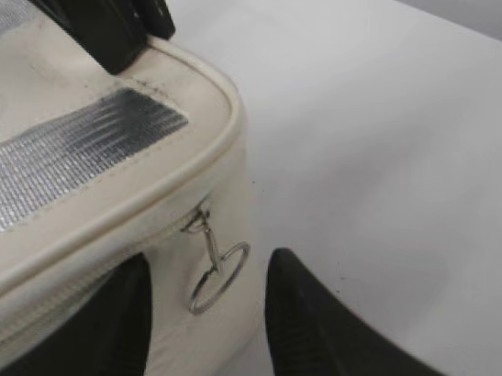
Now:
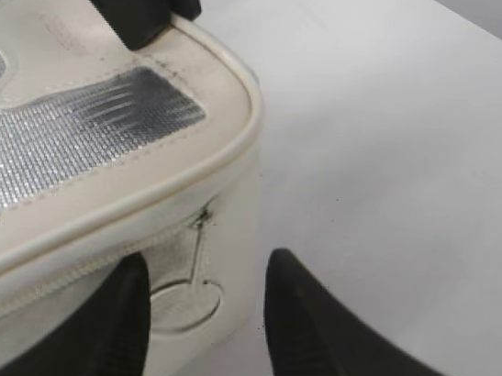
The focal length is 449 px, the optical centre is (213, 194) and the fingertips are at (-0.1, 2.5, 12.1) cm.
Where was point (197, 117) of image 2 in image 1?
[180, 124]
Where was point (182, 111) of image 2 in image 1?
[165, 121]
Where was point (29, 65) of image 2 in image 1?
[17, 101]
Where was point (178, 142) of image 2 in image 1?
[164, 149]
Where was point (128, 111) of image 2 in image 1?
[114, 128]
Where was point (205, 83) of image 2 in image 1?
[184, 93]
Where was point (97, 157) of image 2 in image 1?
[88, 173]
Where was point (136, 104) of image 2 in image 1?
[121, 121]
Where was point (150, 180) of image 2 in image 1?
[143, 184]
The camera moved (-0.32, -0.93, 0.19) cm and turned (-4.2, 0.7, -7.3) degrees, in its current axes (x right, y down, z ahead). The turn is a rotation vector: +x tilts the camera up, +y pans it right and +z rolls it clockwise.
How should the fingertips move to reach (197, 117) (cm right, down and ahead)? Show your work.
In image 1: (180, 124)
Lens distortion: small
Corrected for the turn = (180, 124) rotated by (4.2, -0.7, 7.3) degrees = (185, 86)
Shift in y = 86 - 117 = -31 px
Pixels from centre = 86 - 194 = -108 px
Depth = (focal length * move down - pixels from centre * move ahead) / shift = (449 * (-0.93) - (-108) * 0.19) / (-31) = (-417.57 - (-20.52)) / (-31) = -397.05 / (-31) = 12.8 cm
Right of the camera = (x - centre x) * depth / focal length = (197 - 213) * 12.8 / 449 = -0.5 cm
Down from the camera = (y - centre y) * depth / focal length = (117 - 194) * 12.8 / 449 = -2.2 cm
From the fingertips = (right, down, depth) - fingertips = (-0.5, -2.2, 12.8) - (-0.1, 2.5, 12.1) = (-0.4, -4.7, 0.7) cm
Between the fingers? no
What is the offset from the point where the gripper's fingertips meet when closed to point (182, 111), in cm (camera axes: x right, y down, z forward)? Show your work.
In image 1: (165, 121)
Lens distortion: small
Corrected for the turn = (165, 121) rotated by (4.2, -0.7, 7.3) degrees = (171, 81)
Shift in y = 81 - 111 = -30 px
Pixels from centre = 81 - 194 = -113 px
Depth = (focal length * move down - pixels from centre * move ahead) / shift = (449 * (-0.93) - (-113) * 0.19) / (-30) = (-417.57 - (-21.47)) / (-30) = -396.1 / (-30) = 13.2 cm
Right of the camera = (x - centre x) * depth / focal length = (182 - 213) * 13.2 / 449 = -0.9 cm
Down from the camera = (y - centre y) * depth / focal length = (111 - 194) * 13.2 / 449 = -2.4 cm
From the fingertips = (right, down, depth) - fingertips = (-0.9, -2.4, 13.2) - (-0.1, 2.5, 12.1) = (-0.8, -4.9, 1.1) cm
Between the fingers? no
